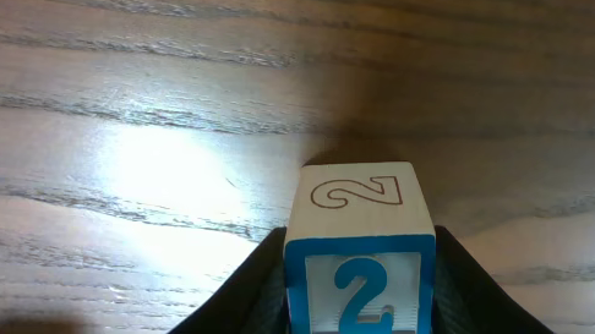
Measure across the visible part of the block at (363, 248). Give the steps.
Physical size ≈ 2.9 cm
Opposite edges: (284, 248), (435, 248)
Apparent size = 435 - 284 = 151 px
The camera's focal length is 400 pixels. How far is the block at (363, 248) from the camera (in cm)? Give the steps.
Depth = focal length * physical size / apparent size = 400 * 2.9 / 151 = 7.7 cm
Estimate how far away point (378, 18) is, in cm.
9.2
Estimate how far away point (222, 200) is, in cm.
10.7
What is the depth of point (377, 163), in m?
0.105
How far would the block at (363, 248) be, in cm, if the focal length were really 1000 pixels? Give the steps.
Depth = focal length * physical size / apparent size = 1000 * 2.9 / 151 = 19.2 cm
